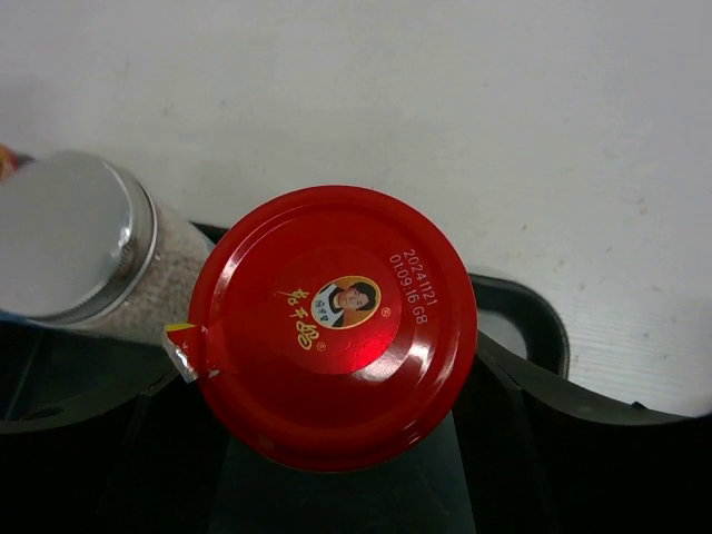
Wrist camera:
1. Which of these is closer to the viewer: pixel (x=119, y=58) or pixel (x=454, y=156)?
pixel (x=454, y=156)
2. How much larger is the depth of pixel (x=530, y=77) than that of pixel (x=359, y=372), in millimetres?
225 mm
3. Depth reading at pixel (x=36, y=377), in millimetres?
281 mm
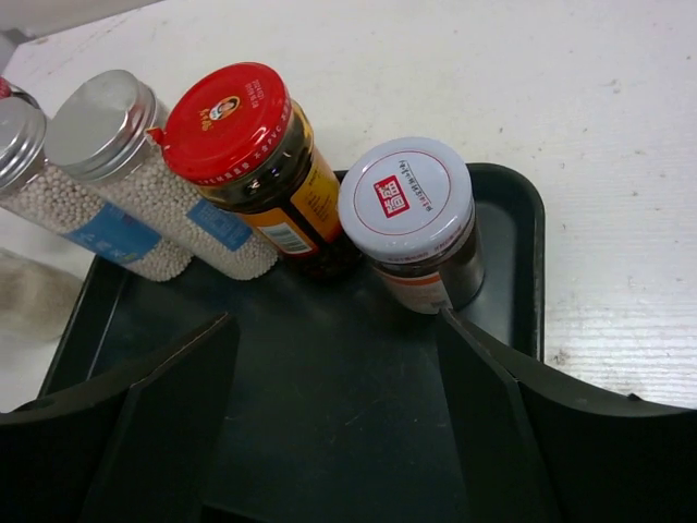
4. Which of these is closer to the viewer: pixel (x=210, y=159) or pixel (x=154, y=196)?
pixel (x=210, y=159)
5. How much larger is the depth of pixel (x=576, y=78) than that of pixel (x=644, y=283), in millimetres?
64 mm
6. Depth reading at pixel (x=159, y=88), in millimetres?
463 mm
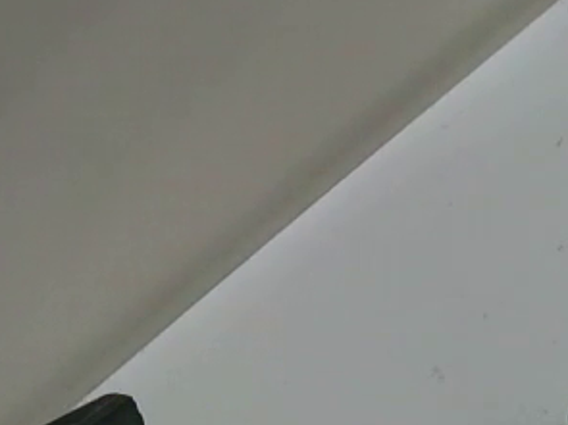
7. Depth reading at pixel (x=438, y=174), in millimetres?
566 mm
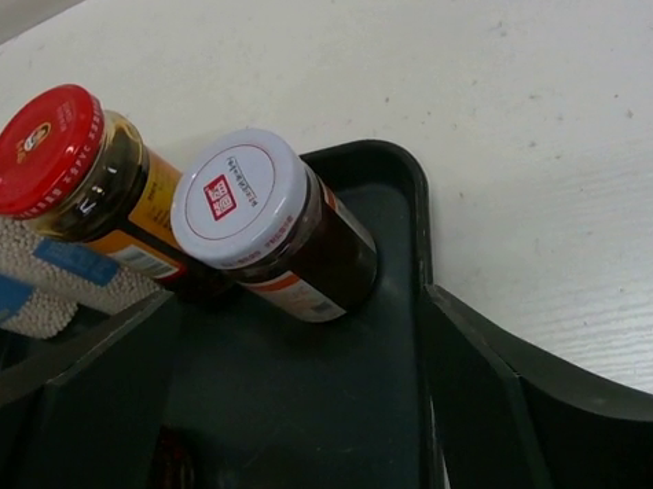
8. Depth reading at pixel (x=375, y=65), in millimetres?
344 mm
